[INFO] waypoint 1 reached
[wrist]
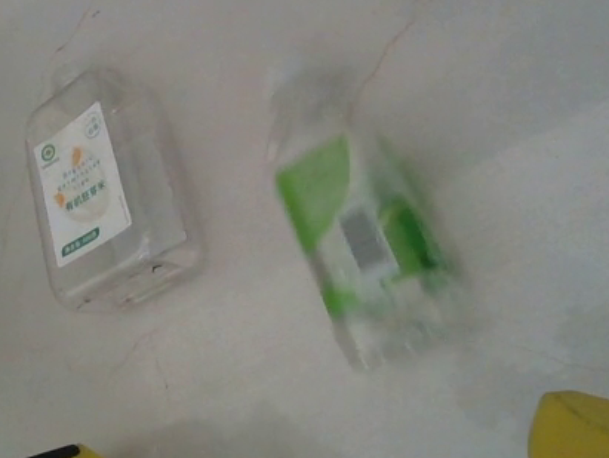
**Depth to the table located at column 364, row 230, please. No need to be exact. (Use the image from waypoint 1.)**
26 centimeters

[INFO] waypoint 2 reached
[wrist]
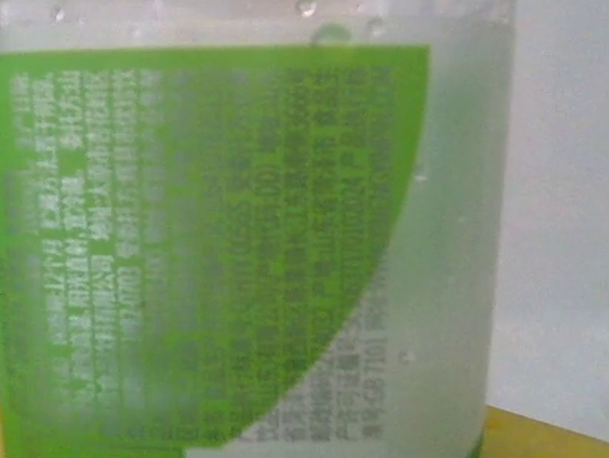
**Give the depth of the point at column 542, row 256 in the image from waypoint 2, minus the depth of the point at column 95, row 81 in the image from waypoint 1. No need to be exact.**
-5 centimeters

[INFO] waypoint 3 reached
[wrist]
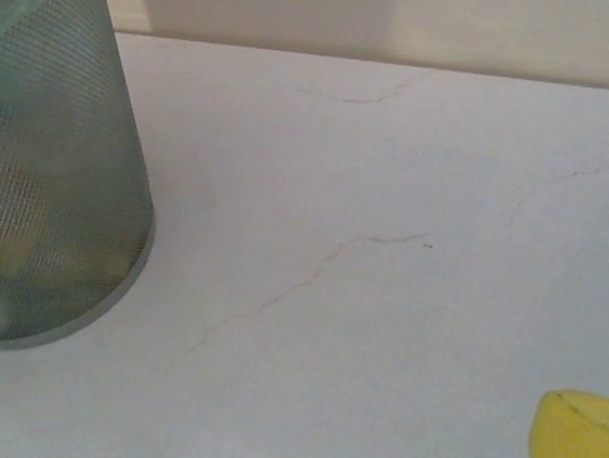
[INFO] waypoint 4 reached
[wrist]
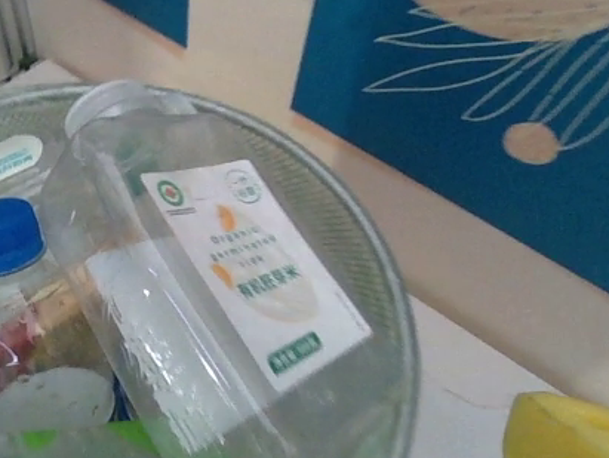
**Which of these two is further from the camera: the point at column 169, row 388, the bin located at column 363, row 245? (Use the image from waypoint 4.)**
the bin located at column 363, row 245

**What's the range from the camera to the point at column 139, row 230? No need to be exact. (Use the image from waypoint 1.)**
31 centimeters

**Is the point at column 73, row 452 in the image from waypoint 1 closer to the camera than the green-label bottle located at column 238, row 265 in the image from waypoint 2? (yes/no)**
no

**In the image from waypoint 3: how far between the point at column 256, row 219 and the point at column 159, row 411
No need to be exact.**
18 centimeters

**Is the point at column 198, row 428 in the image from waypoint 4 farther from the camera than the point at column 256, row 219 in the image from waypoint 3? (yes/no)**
no

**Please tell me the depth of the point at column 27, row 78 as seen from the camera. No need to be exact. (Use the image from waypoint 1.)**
45 centimeters

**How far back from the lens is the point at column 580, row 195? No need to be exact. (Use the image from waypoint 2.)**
31 centimeters

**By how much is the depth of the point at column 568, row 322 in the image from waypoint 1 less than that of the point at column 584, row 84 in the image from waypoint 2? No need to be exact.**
6 centimeters

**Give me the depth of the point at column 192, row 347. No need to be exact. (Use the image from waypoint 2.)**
5 centimeters

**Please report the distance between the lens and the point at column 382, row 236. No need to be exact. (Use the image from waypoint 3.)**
49 centimeters

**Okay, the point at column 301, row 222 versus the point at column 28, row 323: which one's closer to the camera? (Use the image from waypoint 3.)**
the point at column 28, row 323

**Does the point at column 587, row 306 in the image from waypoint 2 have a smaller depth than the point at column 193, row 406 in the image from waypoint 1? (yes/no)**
yes

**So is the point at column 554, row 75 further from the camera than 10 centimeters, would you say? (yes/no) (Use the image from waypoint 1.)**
yes

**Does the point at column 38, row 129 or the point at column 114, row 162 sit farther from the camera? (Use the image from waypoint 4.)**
the point at column 38, row 129

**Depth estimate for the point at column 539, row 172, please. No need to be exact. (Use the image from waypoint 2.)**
31 centimeters

